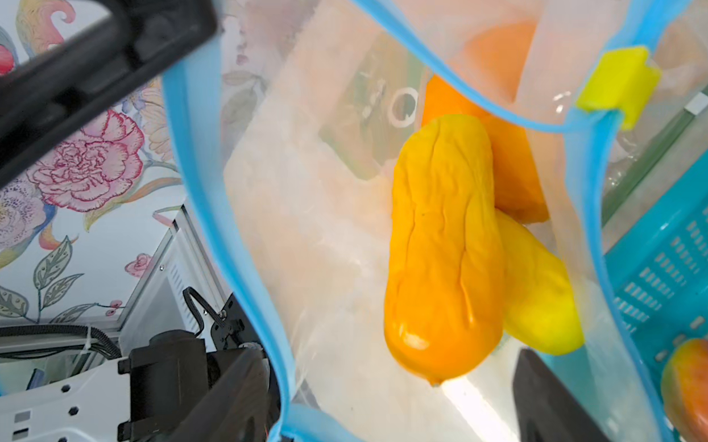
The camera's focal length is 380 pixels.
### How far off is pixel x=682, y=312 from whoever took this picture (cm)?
23.2

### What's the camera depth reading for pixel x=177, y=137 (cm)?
13.6

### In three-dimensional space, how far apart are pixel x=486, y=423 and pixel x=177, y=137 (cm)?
31.2

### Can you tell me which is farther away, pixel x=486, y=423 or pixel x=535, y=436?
pixel x=486, y=423

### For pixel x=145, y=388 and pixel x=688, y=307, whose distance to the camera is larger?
pixel x=145, y=388

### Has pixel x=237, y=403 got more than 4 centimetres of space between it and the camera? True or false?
True

